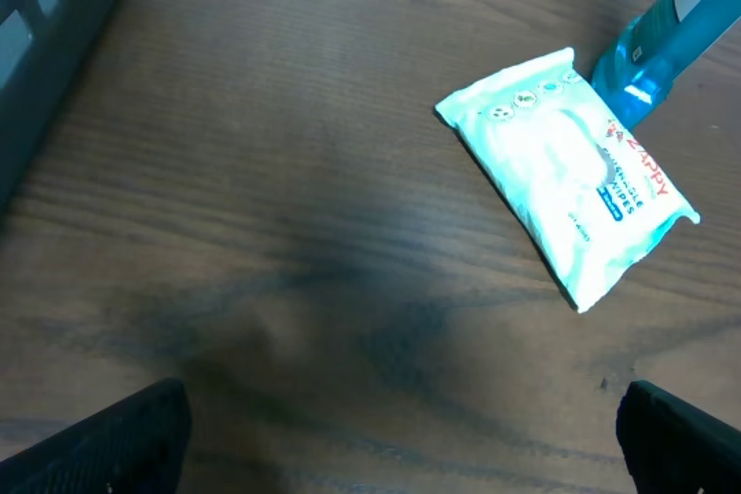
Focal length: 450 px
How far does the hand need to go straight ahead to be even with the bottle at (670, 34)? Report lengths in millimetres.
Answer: 172 mm.
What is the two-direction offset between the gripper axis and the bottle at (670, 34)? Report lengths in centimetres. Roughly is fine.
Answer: Right: 13 cm / up: 7 cm.
